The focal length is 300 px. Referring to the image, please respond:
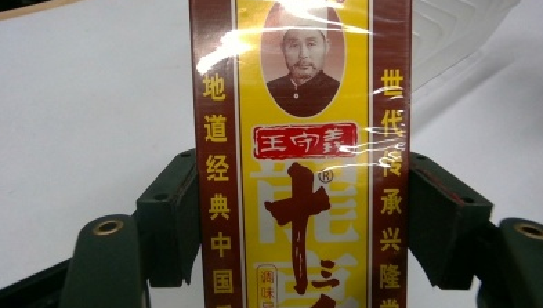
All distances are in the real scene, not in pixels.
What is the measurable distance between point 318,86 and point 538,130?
0.271 m

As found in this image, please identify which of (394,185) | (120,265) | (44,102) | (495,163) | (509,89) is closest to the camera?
(120,265)

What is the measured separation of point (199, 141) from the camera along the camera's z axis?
0.073 metres

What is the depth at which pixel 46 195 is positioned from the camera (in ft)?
0.643

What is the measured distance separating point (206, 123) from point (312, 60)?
0.030 meters

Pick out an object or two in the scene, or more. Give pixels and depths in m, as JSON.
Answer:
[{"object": "box", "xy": [300, 152], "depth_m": 0.074}]

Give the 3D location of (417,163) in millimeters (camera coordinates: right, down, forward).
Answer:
(39, 3, 81)

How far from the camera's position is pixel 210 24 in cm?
7.1

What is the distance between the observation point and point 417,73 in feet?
0.767

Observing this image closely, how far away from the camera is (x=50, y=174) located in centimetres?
20.6

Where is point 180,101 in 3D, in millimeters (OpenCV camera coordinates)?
(-77, -44, 251)

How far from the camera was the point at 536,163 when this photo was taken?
0.225 meters

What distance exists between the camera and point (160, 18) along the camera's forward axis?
327 mm

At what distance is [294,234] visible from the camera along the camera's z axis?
0.075 meters

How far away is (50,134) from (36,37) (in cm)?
14.4

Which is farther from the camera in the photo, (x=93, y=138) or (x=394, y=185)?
(x=93, y=138)

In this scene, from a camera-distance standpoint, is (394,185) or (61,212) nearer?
(394,185)

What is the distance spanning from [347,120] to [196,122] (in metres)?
0.037
